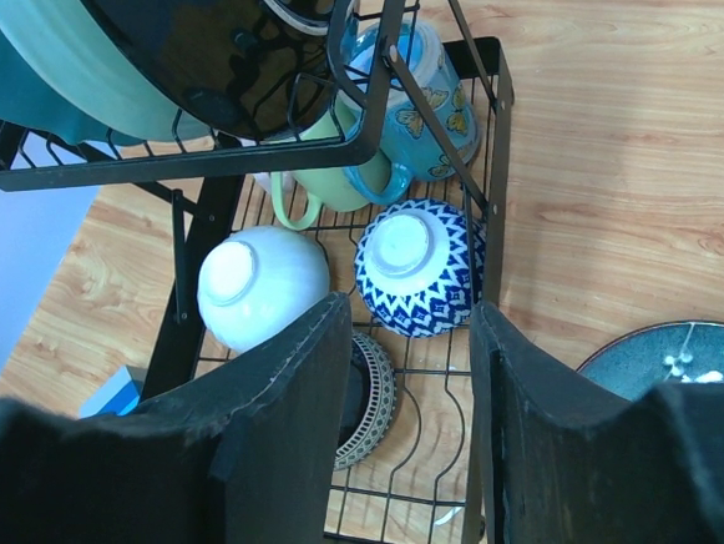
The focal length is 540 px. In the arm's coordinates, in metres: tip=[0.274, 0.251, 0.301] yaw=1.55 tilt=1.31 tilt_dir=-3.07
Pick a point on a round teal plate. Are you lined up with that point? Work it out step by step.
Round teal plate: pixel (682, 351)
Where the gripper would land, going straight down: (555, 414)
Gap right in the image ≈ 0.092 m
Gap up in the image ≈ 0.036 m
Image right, in the arm's axes = (cos(yaw), sin(yaw)) = (cos(1.55), sin(1.55)) = (0.021, 1.000)
Image up, in the arm's axes = (-sin(yaw), cos(yaw)) = (-1.000, 0.021)
Move = gap right × image right + gap up × image up = 0.092 × (0.021, 1.000) + 0.036 × (-1.000, 0.021) = (-0.034, 0.093) m
Target = tip + move = (0.274, 0.251) + (-0.034, 0.093) = (0.240, 0.344) m
Distance to move = √((-0.034)² + 0.093²) = 0.099 m
Lined up (within 0.02 m)? 0.099 ≥ 0.02, so no
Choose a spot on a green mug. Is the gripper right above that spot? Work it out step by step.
Green mug: pixel (330, 191)
Where the gripper would land, going straight down: (555, 414)
Gap right in the image ≈ -0.164 m
Gap up in the image ≈ 0.183 m
Image right, in the arm's axes = (cos(yaw), sin(yaw)) = (cos(1.55), sin(1.55)) = (0.021, 1.000)
Image up, in the arm's axes = (-sin(yaw), cos(yaw)) = (-1.000, 0.021)
Move = gap right × image right + gap up × image up = -0.164 × (0.021, 1.000) + 0.183 × (-1.000, 0.021) = (-0.186, -0.160) m
Target = tip + move = (0.274, 0.251) + (-0.186, -0.160) = (0.088, 0.091) m
Distance to move = √((-0.186)² + (-0.160)²) = 0.245 m
Lined up (within 0.02 m)? 0.245 ≥ 0.02, so no
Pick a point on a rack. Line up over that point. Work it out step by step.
Rack: pixel (410, 488)
Where the gripper would land, going straight down: (555, 414)
Gap right in the image ≈ -0.112 m
Gap up in the image ≈ -0.050 m
Image right, in the arm's axes = (cos(yaw), sin(yaw)) = (cos(1.55), sin(1.55)) = (0.021, 1.000)
Image up, in the arm's axes = (-sin(yaw), cos(yaw)) = (-1.000, 0.021)
Move = gap right × image right + gap up × image up = -0.112 × (0.021, 1.000) + (-0.050) × (-1.000, 0.021) = (0.048, -0.113) m
Target = tip + move = (0.274, 0.251) + (0.048, -0.113) = (0.322, 0.138) m
Distance to move = √(0.048² + (-0.113)²) = 0.123 m
Already lined up (within 0.02 m)? 0.123 ≥ 0.02, so no
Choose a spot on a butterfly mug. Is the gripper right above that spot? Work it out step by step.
Butterfly mug: pixel (410, 147)
Where the gripper would land, going straight down: (555, 414)
Gap right in the image ≈ -0.083 m
Gap up in the image ≈ 0.197 m
Image right, in the arm's axes = (cos(yaw), sin(yaw)) = (cos(1.55), sin(1.55)) = (0.021, 1.000)
Image up, in the arm's axes = (-sin(yaw), cos(yaw)) = (-1.000, 0.021)
Move = gap right × image right + gap up × image up = -0.083 × (0.021, 1.000) + 0.197 × (-1.000, 0.021) = (-0.199, -0.079) m
Target = tip + move = (0.274, 0.251) + (-0.199, -0.079) = (0.075, 0.172) m
Distance to move = √((-0.199)² + (-0.079)²) = 0.214 m
Lined up (within 0.02 m)? 0.214 ≥ 0.02, so no
